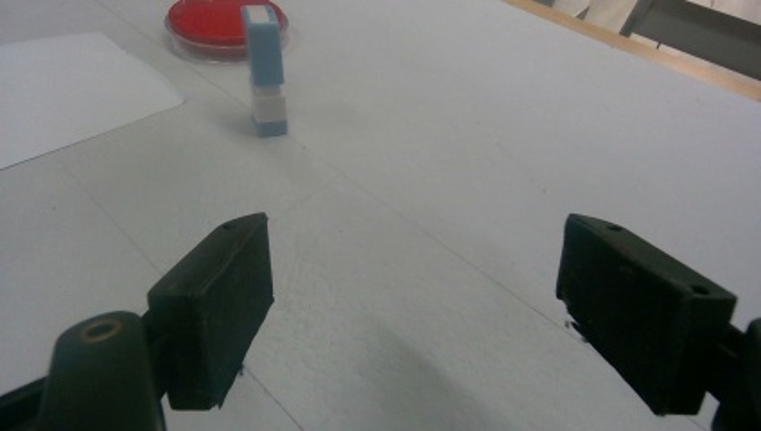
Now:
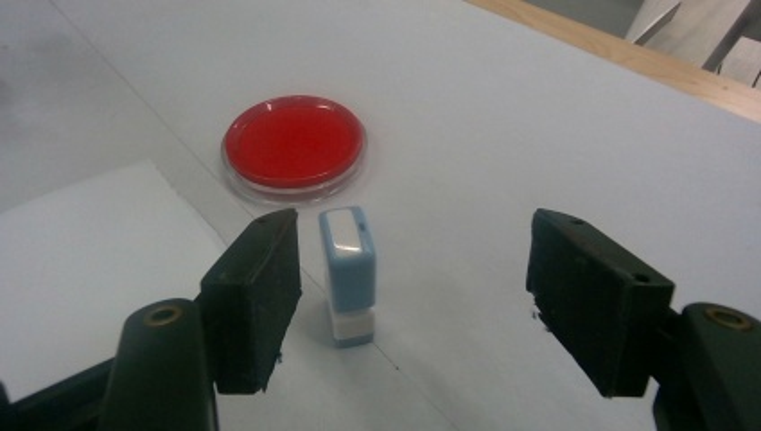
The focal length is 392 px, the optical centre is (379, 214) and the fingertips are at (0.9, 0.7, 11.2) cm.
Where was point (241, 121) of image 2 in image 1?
[182, 1]
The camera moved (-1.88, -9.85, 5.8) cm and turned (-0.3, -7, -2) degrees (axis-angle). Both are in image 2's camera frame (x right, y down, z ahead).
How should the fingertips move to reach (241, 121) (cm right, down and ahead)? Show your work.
In image 1: (182, 1)
Lens distortion: small
Corrected for the turn = (182, 1) rotated by (0.3, 7, 2) degrees = (245, 3)
Shift in y = 3 - 121 = -118 px
Pixels from centre = 3 - 214 = -211 px
Depth = (focal length · move down - pixels from centre · move ahead) / shift = (392 · (-9.85) - (-211) · 5.8) / (-118) = (-3861.2 - (-1223.8)) / (-118) = -2637.4 / (-118) = 22.4 cm
Right of the camera = (x - centre x) · depth / focal length = (241 - 379) · 22.4 / 392 = -7.9 cm
Down from the camera = (y - centre y) · depth / focal length = (121 - 214) · 22.4 / 392 = -5.3 cm
Offset = (right, down, depth) - fingertips = (-7.9, -5.3, 22.4) - (0.9, 0.7, 11.2) = (-8.8, -6.0, 11.2) cm
Would the fingertips close on that exact spot? no
